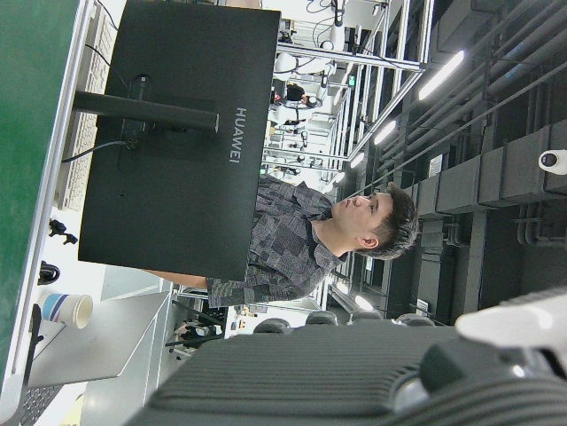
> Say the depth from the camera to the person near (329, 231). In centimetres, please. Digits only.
114.6
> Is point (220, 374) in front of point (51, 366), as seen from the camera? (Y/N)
Y
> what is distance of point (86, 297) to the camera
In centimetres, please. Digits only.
87.8
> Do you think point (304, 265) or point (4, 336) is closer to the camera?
point (4, 336)
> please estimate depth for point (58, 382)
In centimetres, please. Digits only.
78.6
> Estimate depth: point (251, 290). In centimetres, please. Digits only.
111.6
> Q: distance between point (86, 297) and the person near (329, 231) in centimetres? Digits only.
62.4
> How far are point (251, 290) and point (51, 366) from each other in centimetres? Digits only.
48.8
